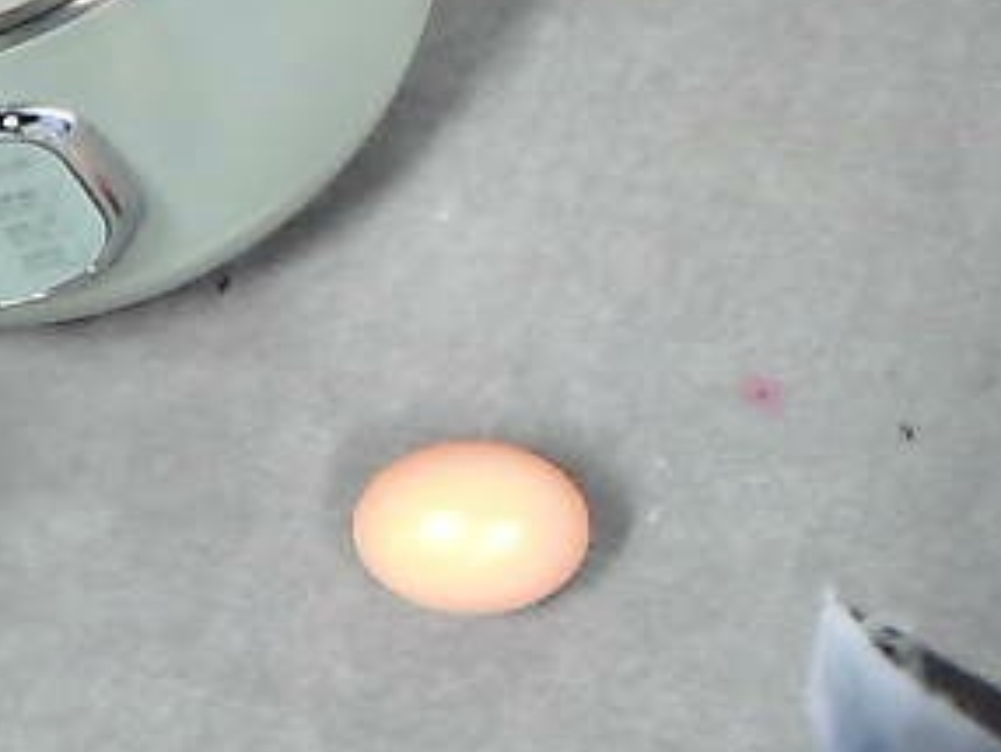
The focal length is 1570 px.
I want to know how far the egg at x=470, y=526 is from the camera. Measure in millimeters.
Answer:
380 mm
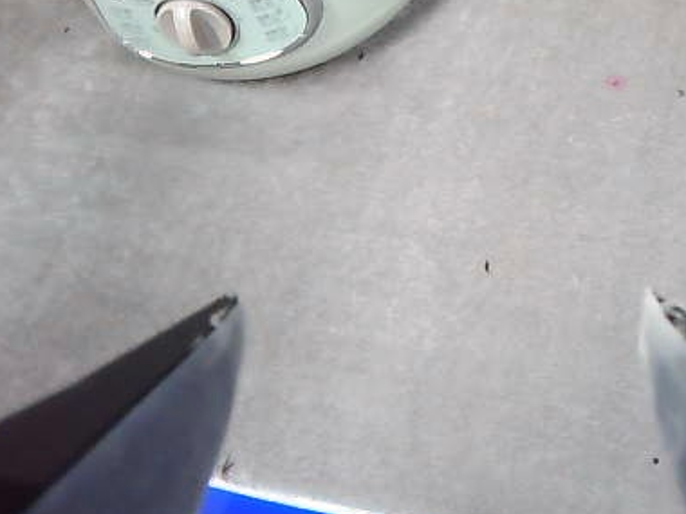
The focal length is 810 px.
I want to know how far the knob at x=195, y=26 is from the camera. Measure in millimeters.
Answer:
414 mm
